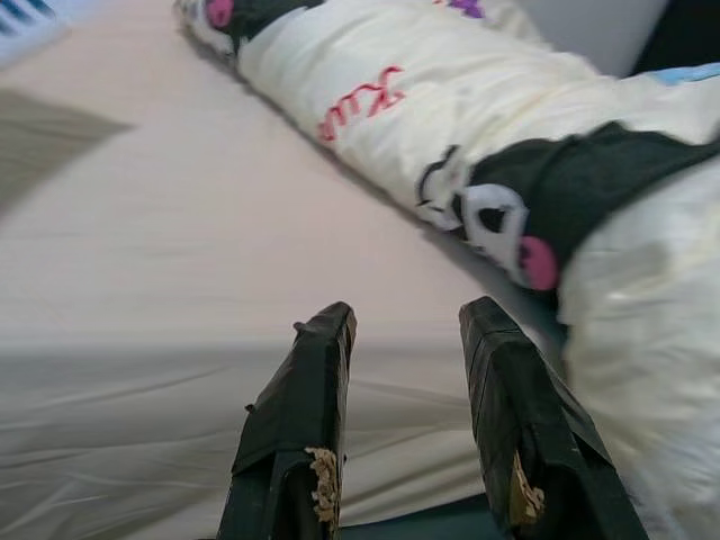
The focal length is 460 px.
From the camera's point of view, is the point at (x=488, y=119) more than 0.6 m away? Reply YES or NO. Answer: NO.
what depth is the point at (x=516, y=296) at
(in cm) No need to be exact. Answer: 30 cm.
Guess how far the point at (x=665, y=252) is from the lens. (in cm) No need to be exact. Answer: 21 cm.
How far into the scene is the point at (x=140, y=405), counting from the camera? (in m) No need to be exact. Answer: 0.24 m.
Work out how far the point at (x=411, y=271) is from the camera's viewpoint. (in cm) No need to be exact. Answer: 30 cm.
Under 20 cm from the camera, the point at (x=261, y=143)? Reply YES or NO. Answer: NO.
